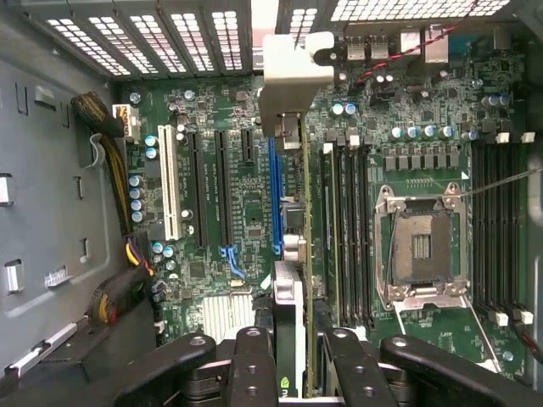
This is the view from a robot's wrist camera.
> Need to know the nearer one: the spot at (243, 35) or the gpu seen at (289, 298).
gpu seen at (289, 298)
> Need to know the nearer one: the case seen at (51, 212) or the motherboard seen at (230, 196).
case
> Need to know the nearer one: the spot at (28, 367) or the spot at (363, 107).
spot at (28, 367)
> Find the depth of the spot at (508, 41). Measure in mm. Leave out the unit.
240
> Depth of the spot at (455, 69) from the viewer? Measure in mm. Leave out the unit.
265
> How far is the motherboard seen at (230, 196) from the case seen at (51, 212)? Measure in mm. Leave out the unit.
122
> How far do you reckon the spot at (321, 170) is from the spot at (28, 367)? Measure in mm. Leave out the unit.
213
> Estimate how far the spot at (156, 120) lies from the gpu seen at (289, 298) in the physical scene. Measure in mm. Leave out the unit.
188
